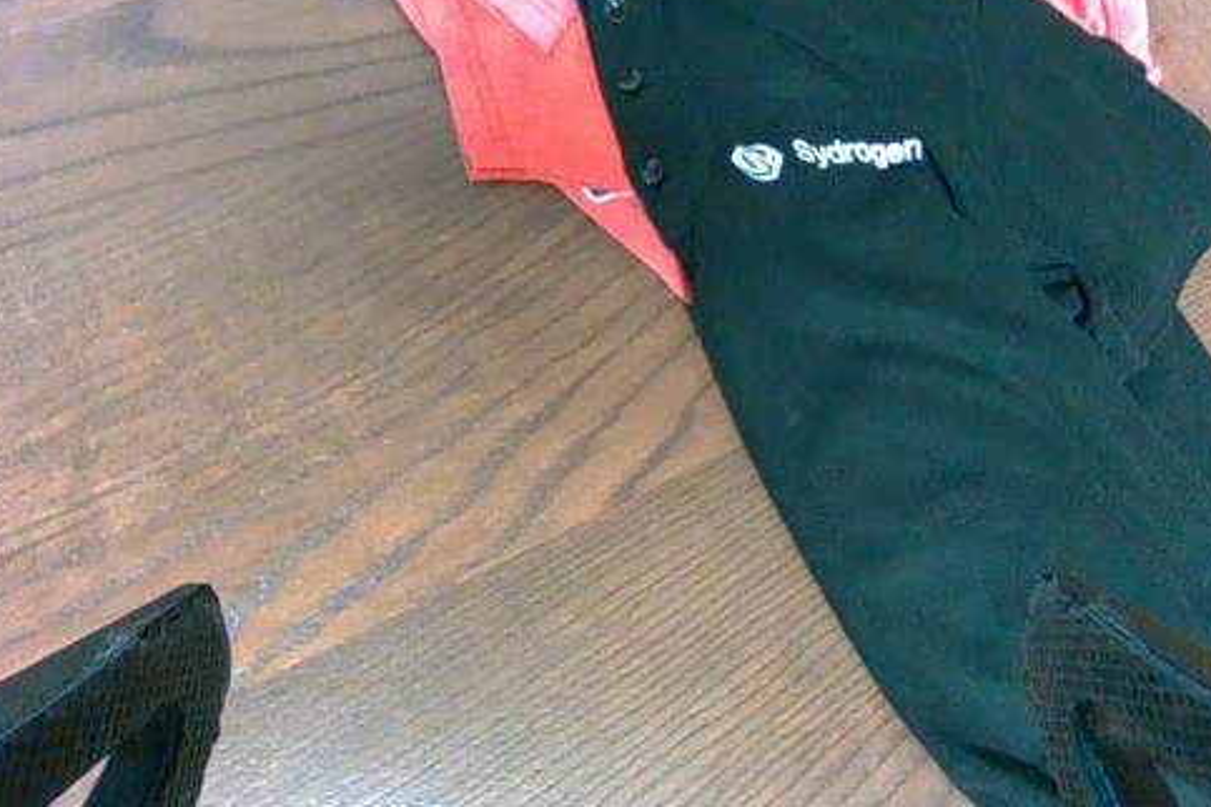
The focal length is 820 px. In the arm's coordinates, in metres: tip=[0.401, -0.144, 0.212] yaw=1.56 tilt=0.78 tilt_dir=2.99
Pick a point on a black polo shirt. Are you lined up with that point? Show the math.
Black polo shirt: at (938, 196)
Spot straight below the gripper: (532, 644)
Error right in the picture ≈ 0.167 m
Error up in the picture ≈ 0.187 m
Picture right, in the arm's axes = (cos(yaw), sin(yaw)) = (cos(1.56), sin(1.56)) = (0.011, 1.000)
Picture up, in the arm's axes = (-sin(yaw), cos(yaw)) = (-1.000, 0.011)
Move = error right × picture right + error up × picture up = 0.167 × (0.011, 1.000) + 0.187 × (-1.000, 0.011) = (-0.185, 0.169) m
Target = tip + move = (0.401, -0.144) + (-0.185, 0.169) = (0.216, 0.025) m
Length of the move = √((-0.185)² + 0.169²) = 0.251 m
Lined up (within 0.02 m)? 0.251 ≥ 0.02, so no
